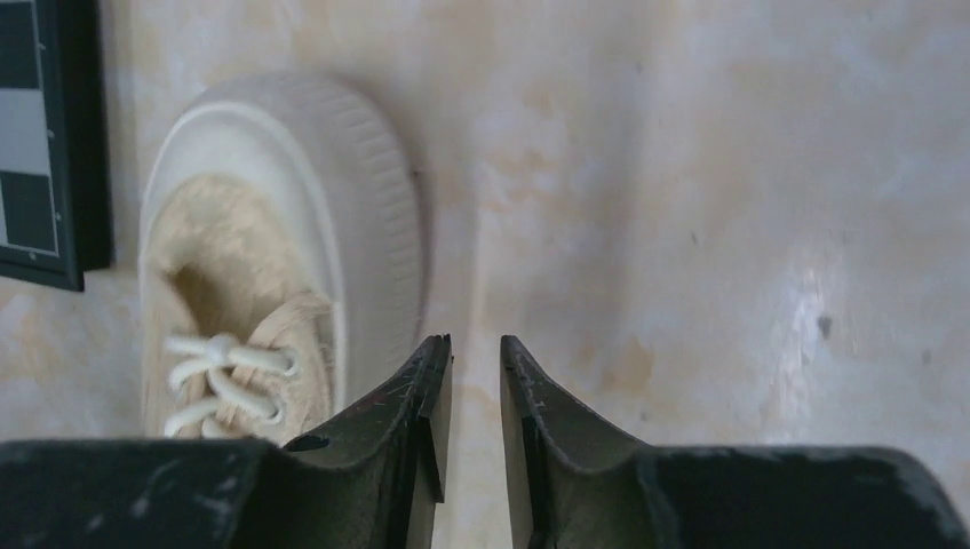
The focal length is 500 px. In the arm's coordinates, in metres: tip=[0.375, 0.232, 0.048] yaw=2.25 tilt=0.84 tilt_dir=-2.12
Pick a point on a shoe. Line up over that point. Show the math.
Shoe: pixel (280, 257)
Where the gripper would land: (504, 328)
Offset right in the image ≈ -0.056 m
Offset up in the image ≈ 0.026 m
Image right, in the arm's axes = (cos(yaw), sin(yaw)) = (cos(2.25), sin(2.25)) = (-0.628, 0.778)
Image up, in the arm's axes = (-sin(yaw), cos(yaw)) = (-0.778, -0.628)
Move = offset right · image right + offset up · image up = -0.056 · (-0.628, 0.778) + 0.026 · (-0.778, -0.628) = (0.015, -0.060) m
Goal = tip + move = (0.375, 0.232) + (0.015, -0.060) = (0.390, 0.172) m
Distance to move = √(0.015² + (-0.060)²) = 0.062 m
Lined up before the move (within 0.02 m)? 0.062 ≥ 0.02, so no
